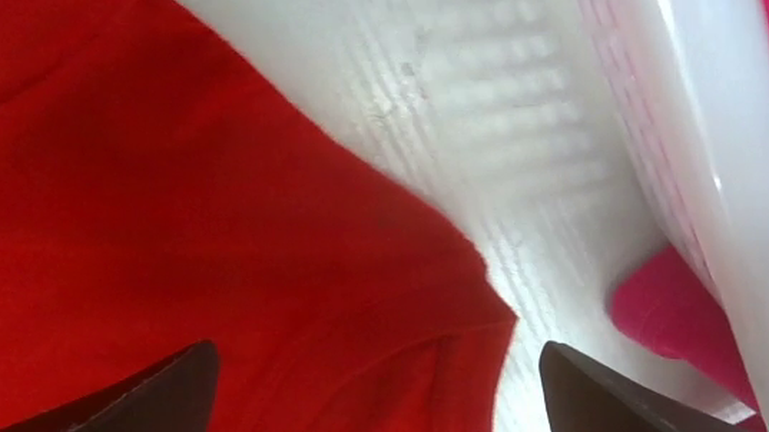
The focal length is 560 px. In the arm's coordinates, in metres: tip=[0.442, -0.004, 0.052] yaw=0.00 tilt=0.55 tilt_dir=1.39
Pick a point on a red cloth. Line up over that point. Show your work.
Red cloth: at (128, 200)
Going straight down, the gripper lands at: (364, 311)
Error right in the image: about -0.069 m
Error up in the image: about 0.038 m
Image right, in the arm's axes = (cos(yaw), sin(yaw)) = (cos(0.00), sin(0.00)) = (1.000, 0.000)
Image up, in the arm's axes = (-sin(yaw), cos(yaw)) = (0.000, 1.000)
Move = error right * image right + error up * image up = -0.069 * (1.000, 0.000) + 0.038 * (0.000, 1.000) = (-0.069, 0.038) m
Goal = tip + move = (0.442, -0.004) + (-0.069, 0.038) = (0.373, 0.034) m
Length of the move = sqrt((-0.069)^2 + 0.038^2) = 0.079 m
Lined up before moving (within 0.02 m)? 0.079 >= 0.02, so no
